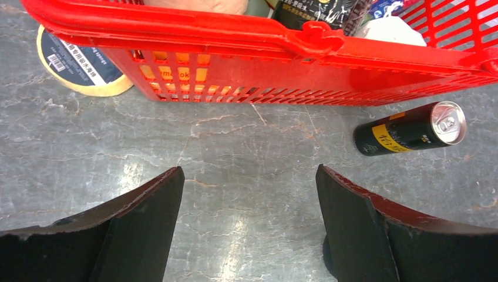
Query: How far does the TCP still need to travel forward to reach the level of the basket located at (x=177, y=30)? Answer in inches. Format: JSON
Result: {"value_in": 1.5}
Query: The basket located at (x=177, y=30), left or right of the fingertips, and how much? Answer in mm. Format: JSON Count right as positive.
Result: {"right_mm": -35}
